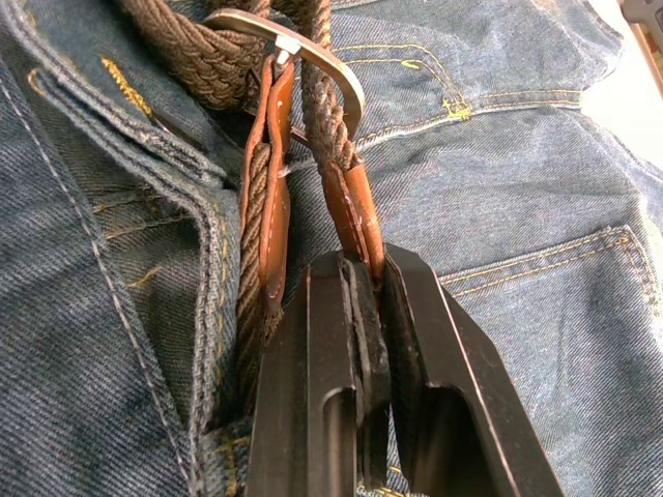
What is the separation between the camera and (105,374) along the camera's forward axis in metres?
0.086

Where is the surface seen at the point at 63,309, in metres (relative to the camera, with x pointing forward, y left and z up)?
(0.087, 0.058, -0.014)

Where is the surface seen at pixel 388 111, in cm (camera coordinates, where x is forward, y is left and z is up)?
(15.7, -2.2, 5.2)

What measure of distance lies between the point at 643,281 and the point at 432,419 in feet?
0.498

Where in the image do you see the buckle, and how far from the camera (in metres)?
(311,58), 0.084 metres

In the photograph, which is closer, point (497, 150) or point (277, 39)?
point (277, 39)

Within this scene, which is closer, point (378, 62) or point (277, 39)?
point (277, 39)

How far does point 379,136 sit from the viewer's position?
0.148 meters

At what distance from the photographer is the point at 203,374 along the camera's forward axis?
7.4 centimetres

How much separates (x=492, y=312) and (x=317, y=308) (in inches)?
3.62

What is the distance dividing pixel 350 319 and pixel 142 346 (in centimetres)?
5.1

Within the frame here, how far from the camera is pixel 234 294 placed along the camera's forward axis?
0.247ft

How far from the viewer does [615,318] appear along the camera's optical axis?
6.19 inches

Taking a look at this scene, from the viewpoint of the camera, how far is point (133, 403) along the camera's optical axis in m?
0.086

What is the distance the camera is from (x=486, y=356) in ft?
0.202

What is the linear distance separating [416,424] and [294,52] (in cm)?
7.4

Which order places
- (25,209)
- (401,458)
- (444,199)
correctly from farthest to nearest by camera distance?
(444,199)
(25,209)
(401,458)

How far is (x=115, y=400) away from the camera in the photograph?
8.5cm
